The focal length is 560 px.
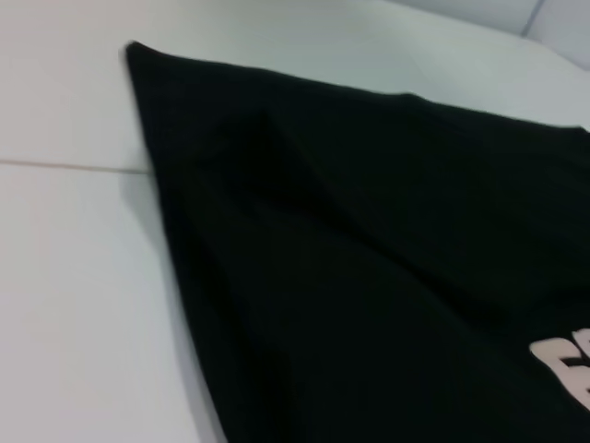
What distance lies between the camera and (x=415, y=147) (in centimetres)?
47.1

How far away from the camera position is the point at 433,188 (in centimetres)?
42.2

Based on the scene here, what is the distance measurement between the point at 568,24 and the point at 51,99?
3.287ft

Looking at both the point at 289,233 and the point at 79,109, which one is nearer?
the point at 289,233

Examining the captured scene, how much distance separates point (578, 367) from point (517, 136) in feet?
1.11

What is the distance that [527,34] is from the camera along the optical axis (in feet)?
3.65

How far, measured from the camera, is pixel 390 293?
0.893 ft

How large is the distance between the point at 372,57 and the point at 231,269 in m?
0.46

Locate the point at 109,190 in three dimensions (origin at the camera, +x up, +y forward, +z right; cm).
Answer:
(1.8, 30.3, -9.6)

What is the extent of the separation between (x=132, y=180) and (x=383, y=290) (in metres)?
0.15

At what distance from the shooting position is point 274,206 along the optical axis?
32.7 centimetres

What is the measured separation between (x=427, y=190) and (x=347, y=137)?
0.258 feet

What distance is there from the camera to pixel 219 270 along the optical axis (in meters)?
0.27

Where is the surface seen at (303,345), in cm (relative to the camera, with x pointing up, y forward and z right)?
(-5.1, 23.6, 0.6)

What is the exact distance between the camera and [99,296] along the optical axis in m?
0.24

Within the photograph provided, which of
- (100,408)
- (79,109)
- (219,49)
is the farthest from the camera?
(219,49)

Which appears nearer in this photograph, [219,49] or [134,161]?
[134,161]

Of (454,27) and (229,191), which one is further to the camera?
(454,27)

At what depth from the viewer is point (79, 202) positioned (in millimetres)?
287

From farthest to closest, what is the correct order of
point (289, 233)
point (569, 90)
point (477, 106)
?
point (569, 90)
point (477, 106)
point (289, 233)

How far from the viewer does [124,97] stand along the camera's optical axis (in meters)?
0.39

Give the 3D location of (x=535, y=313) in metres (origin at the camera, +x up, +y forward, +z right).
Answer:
(-0.050, 0.324, 0.141)

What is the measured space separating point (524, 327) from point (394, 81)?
36.5 cm
